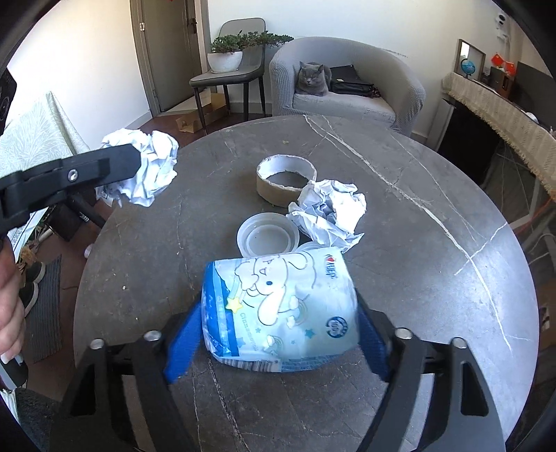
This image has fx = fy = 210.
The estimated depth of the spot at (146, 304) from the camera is 118 millimeters.
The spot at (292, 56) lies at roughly 725 millimeters from the camera.
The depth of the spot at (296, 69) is 747 millimeters.
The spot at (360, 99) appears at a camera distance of 816 millimeters.
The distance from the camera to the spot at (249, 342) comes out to 94 millimeters.
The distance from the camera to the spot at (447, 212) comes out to 167 millimeters.
